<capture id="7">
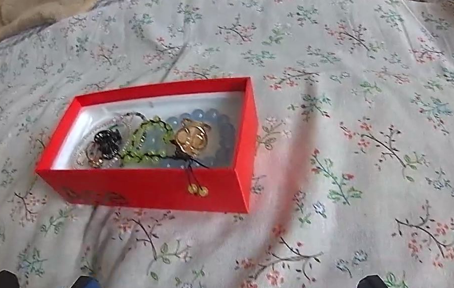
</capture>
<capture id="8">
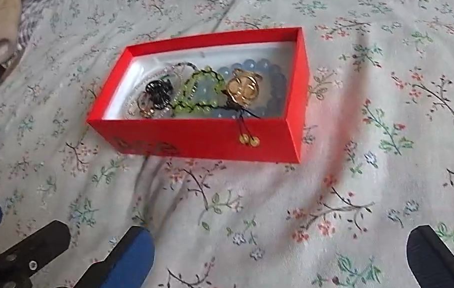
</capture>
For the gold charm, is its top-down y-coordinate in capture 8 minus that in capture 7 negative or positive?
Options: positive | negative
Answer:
negative
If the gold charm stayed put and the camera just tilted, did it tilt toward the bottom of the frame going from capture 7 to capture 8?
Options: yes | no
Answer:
yes
